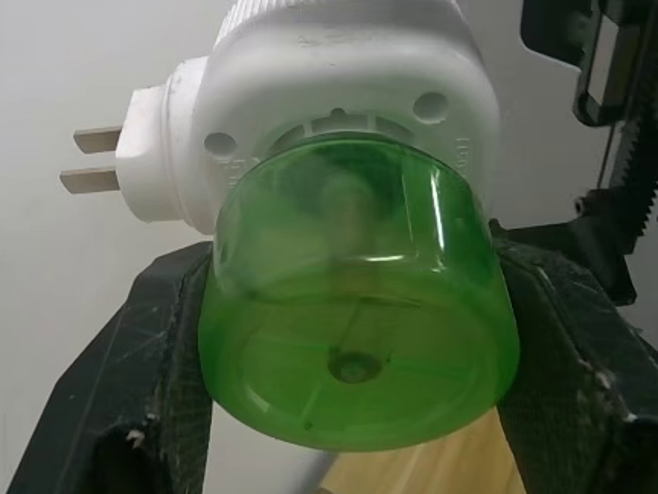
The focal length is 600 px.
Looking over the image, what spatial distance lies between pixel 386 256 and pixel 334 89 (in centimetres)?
2.9

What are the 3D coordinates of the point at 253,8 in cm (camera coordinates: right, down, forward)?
(-1.2, -3.7, 9.1)

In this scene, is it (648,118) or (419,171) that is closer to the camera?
(419,171)

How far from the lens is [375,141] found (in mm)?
84

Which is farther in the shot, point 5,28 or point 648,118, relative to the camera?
point 5,28

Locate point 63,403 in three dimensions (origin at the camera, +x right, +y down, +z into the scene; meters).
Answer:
(-0.028, 0.017, 0.062)

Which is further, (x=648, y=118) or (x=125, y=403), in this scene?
(x=648, y=118)

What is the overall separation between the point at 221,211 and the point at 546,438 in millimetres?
53

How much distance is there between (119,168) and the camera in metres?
0.098

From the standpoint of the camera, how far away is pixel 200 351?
0.246ft

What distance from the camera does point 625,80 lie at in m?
0.120

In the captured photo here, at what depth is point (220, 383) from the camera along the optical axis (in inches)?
2.97

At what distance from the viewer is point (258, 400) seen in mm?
77

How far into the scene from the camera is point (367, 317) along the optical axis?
0.232 ft

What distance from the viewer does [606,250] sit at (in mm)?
142

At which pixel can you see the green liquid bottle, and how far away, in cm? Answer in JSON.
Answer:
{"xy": [355, 295], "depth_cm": 6.9}
